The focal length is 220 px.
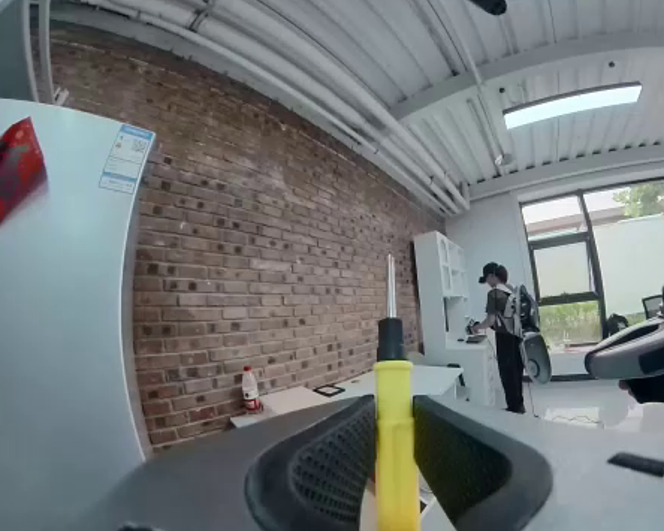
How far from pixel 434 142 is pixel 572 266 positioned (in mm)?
2535

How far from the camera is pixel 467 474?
0.152ft

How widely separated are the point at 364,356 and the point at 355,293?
464 mm

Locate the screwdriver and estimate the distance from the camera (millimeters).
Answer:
[394,442], 84 millimeters

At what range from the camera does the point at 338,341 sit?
4.652 ft

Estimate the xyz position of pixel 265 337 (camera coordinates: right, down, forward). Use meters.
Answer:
(-0.342, 0.350, 1.115)

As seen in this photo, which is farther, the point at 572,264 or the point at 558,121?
the point at 572,264

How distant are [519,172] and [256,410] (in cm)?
385.4

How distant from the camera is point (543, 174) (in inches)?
85.51

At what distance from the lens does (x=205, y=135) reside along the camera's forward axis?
107.9 cm

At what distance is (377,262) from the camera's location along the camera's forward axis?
1859 millimetres

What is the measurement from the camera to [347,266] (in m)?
1.612

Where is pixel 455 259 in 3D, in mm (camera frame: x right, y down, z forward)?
(1431, -99, 2404)

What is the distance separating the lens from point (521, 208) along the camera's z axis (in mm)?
2628

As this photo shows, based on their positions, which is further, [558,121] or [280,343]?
[558,121]

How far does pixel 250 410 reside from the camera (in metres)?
0.904

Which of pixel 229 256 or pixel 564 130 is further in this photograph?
pixel 564 130

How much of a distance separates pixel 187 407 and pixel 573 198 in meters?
4.495
